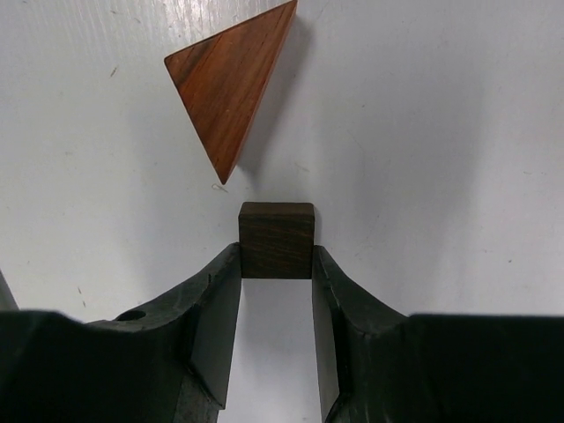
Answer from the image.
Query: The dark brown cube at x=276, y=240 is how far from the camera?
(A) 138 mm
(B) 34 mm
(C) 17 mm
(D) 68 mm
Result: A
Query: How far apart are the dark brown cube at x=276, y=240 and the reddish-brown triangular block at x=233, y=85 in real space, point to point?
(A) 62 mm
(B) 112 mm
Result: A
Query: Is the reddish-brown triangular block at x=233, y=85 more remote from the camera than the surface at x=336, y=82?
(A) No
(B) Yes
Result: A
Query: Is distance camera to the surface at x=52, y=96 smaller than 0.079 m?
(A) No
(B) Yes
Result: A
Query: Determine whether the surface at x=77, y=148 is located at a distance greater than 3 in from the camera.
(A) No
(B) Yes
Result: B
